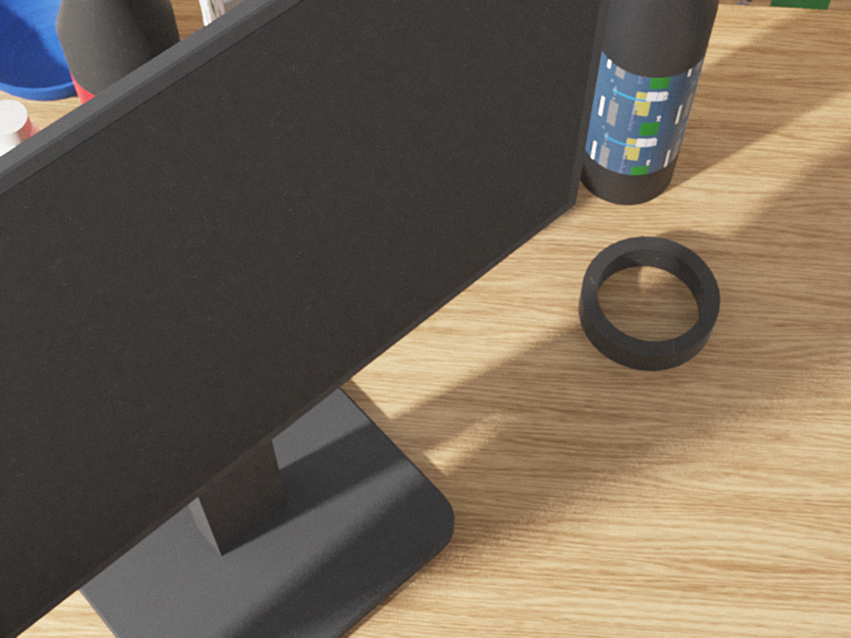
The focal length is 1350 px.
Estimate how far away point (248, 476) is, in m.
0.82
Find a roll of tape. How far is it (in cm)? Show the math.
Pixel: (669, 262)
Endpoints: (582, 281), (714, 325)
Apparent size = sqrt((714 - 582)**2 + (325 - 281)**2) = 139 px
Physical size ~ 9.7 cm
Depth = focal length * physical size / apparent size = 1350 * 9.7 / 139 = 94.2 cm
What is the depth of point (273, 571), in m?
0.88
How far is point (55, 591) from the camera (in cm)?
71.9
